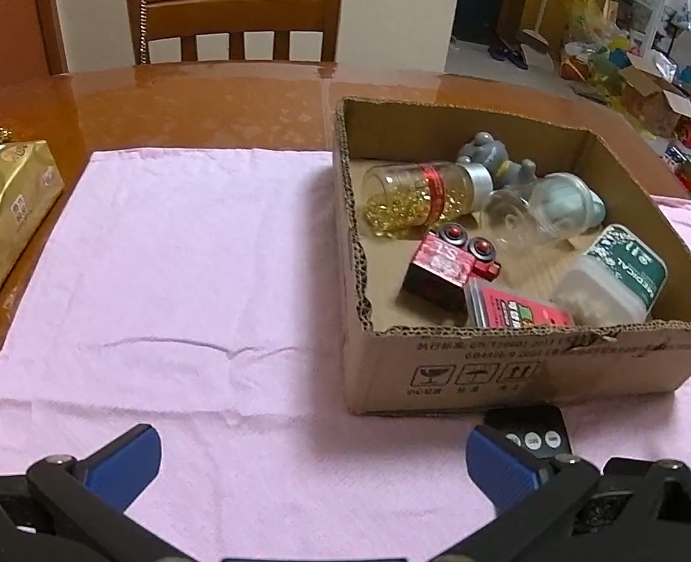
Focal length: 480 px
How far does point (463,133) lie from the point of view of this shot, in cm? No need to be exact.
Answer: Estimated at 40 centimetres.
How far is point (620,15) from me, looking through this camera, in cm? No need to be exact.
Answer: About 308 centimetres.
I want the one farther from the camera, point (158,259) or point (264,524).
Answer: The more distant is point (158,259).
